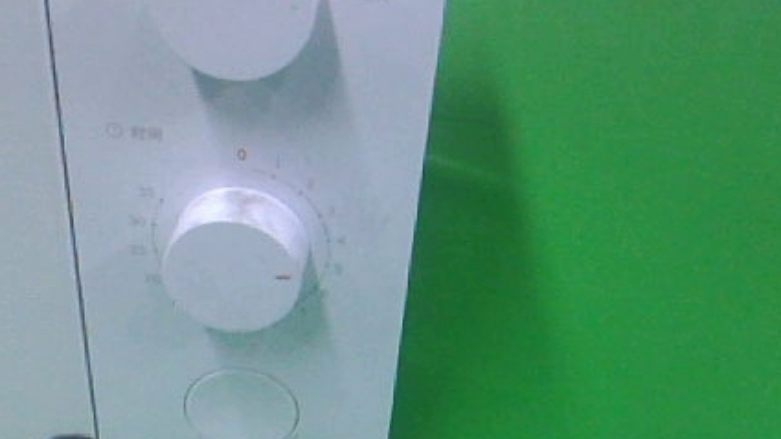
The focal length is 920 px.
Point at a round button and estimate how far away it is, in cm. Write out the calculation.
Location: (241, 410)
Endpoints: (186, 412), (298, 412)
Apparent size = 298 - 186 = 112 px
True size ≈ 3.5 cm
Depth = focal length * true size / apparent size = 920 * 3.5 / 112 = 28.8 cm
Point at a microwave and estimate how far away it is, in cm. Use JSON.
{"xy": [111, 100], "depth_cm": 23.0}
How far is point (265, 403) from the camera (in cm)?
28.3
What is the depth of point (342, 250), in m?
0.25
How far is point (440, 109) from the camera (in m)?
0.60
